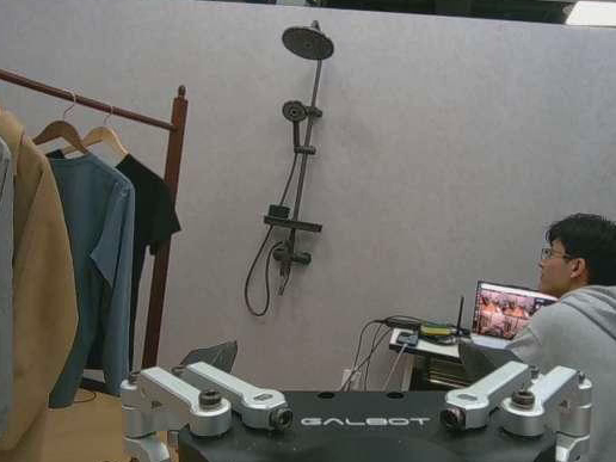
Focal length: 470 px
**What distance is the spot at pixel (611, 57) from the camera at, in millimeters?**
about 2035 mm

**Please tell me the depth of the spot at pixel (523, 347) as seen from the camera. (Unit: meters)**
about 1.153 m

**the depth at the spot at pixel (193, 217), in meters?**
about 2.526 m

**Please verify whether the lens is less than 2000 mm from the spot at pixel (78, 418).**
no

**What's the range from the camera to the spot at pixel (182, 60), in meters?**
about 2.535 m

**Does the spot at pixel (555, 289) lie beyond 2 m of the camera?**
no

